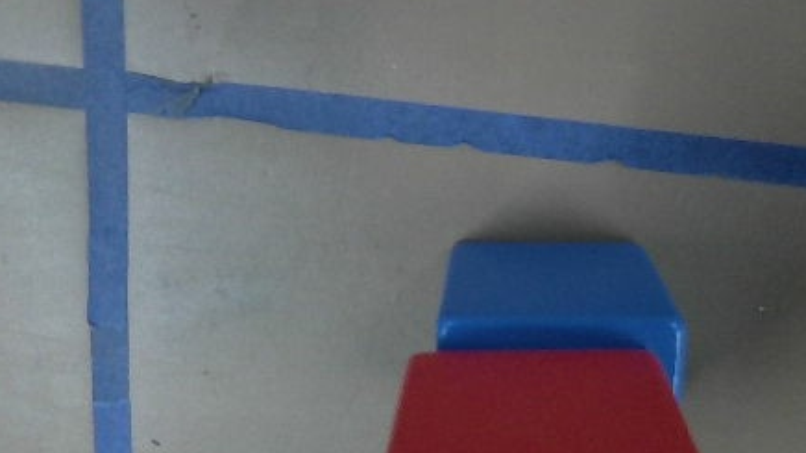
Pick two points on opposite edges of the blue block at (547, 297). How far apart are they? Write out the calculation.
Actual span ≈ 5.2 cm
Edges: (448, 278), (684, 325)
Span in the image = √((684 - 448)² + (325 - 278)²) = 241 px
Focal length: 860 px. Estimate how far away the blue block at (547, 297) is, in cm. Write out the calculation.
Depth = focal length · actual span / span in the image = 860 · 5.2 / 241 = 18.6 cm
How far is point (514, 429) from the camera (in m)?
0.139
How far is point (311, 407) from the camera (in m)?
0.229
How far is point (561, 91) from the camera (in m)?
0.201
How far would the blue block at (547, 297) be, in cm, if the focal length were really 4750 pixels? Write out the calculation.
Depth = focal length · actual span / span in the image = 4750 · 5.2 / 241 = 102.5 cm
